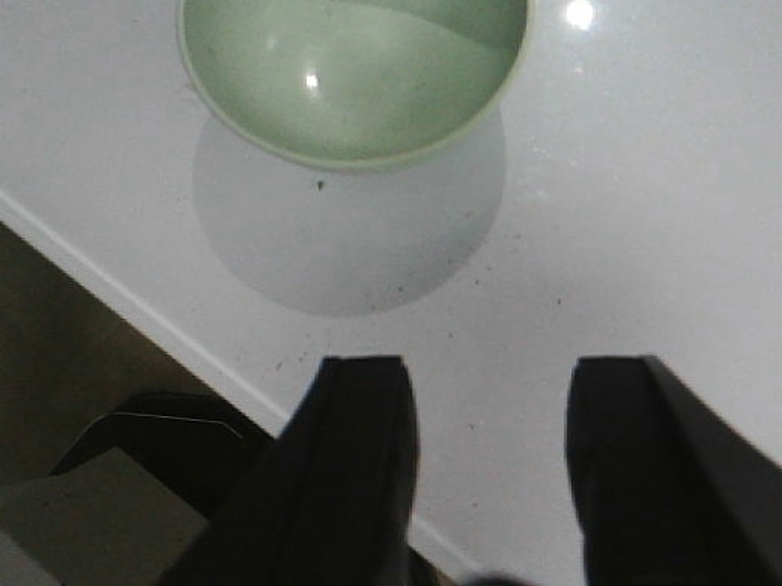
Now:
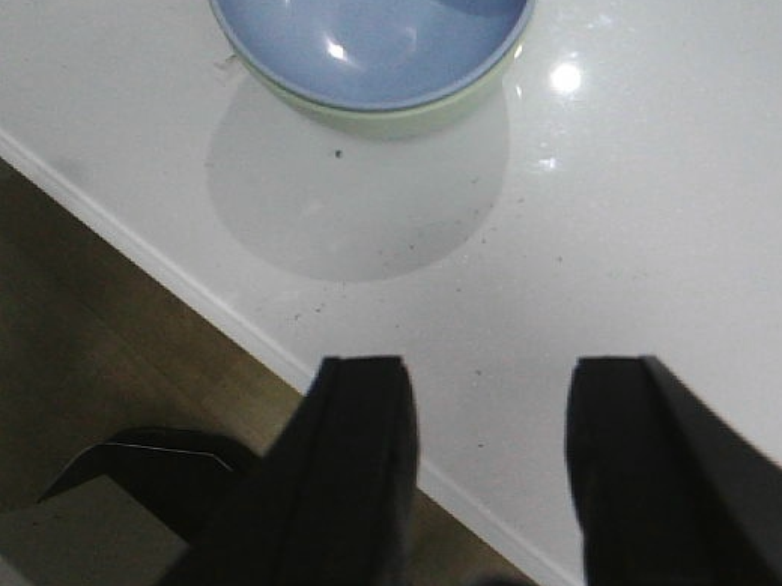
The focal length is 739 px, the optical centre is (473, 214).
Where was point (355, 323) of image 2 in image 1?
hidden
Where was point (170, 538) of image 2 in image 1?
[183, 510]
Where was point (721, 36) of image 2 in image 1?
[739, 44]
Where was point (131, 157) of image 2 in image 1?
[99, 192]
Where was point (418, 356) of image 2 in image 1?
hidden
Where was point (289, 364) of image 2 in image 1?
[272, 421]
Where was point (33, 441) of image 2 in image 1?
[47, 406]
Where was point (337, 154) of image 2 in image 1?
[319, 185]
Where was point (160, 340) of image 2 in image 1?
hidden
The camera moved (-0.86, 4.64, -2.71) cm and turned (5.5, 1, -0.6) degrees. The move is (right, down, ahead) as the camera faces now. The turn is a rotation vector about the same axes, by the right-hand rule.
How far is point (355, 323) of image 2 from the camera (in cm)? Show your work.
In image 1: hidden, so can't triangulate
Depth by eye ≈ 31.9 cm
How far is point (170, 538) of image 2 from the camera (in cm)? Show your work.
In image 1: (183, 510)
Lens distortion: small
With the camera's turn undone = (183, 510) rotated by (-5.5, -1, 0.6) degrees = (151, 595)
Disparity in y = 595 - 538 = 57 px
Pixels from centre = 595 - 214 = 381 px
Depth = (focal length · move down - pixels from centre · move ahead) / disparity = (739 · 4.64 - 381 · (-2.71)) / 57 = (3428.96 - (-1032.51)) / 57 = 4461.47 / 57 = 78.3 cm
